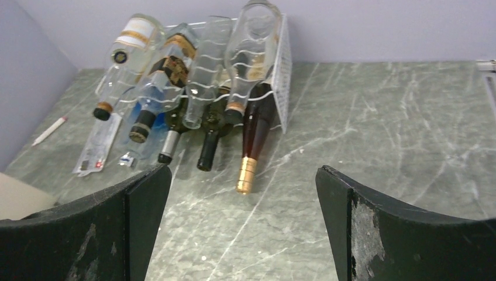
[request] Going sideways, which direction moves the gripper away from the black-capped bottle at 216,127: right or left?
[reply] Right.
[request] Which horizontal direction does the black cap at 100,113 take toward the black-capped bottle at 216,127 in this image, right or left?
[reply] Right.
